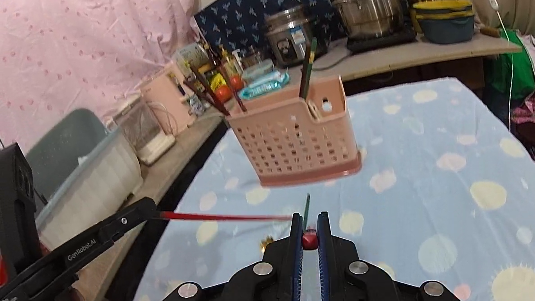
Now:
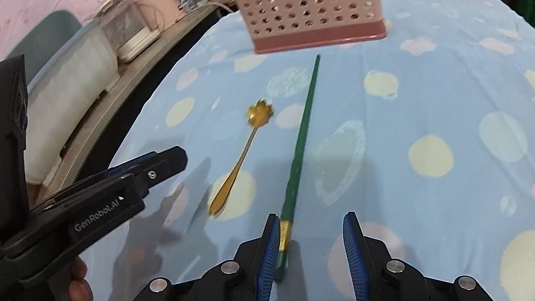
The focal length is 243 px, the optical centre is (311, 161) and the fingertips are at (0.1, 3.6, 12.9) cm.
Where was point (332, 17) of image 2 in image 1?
[316, 161]
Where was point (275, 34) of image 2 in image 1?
[275, 174]
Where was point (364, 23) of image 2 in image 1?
[342, 163]
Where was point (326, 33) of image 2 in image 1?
[313, 172]
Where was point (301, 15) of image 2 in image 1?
[293, 161]
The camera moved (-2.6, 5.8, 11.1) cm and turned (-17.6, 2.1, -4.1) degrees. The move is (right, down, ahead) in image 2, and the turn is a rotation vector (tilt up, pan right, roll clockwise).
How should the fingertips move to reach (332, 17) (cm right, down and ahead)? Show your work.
Match in image 1: (316, 161)
Lens distortion: too large to triangulate
Depth by eye ≈ 25.6 cm
Right of the camera ≈ 2.5 cm
Down from the camera ≈ -17.5 cm
From the fingertips = (right, down, depth) − fingertips = (2.5, -17.5, 25.6) − (0.1, 3.6, 12.9) = (2.4, -21.1, 12.7) cm
Between the fingers? no
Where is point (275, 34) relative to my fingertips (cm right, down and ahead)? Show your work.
Match in image 1: (275, 174)
Lens distortion: too large to triangulate
Depth by eye ≈ 28.9 cm
Right of the camera ≈ -4.8 cm
Down from the camera ≈ -16.8 cm
From the fingertips = (right, down, depth) − fingertips = (-4.8, -16.8, 28.9) − (0.1, 3.6, 12.9) = (-4.9, -20.4, 16.0) cm
Between the fingers? no
